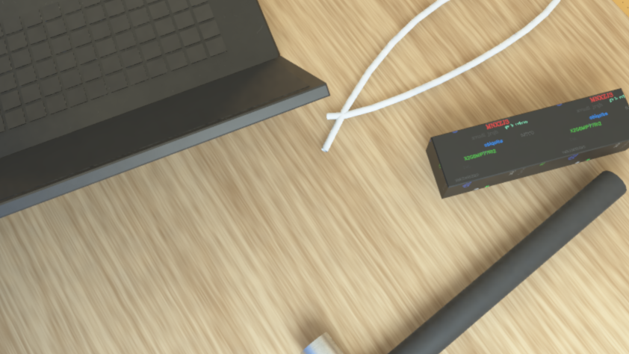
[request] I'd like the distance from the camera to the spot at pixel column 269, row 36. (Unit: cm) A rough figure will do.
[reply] 58 centimeters.
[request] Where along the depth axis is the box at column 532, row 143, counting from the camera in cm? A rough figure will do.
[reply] 52 centimeters.
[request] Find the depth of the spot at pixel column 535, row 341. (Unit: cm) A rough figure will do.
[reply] 50 centimeters.
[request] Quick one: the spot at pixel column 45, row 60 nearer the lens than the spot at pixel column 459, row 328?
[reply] No.
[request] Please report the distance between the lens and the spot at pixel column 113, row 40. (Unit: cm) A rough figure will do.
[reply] 59 centimeters.
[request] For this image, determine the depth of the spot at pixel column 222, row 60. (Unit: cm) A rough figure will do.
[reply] 58 centimeters.
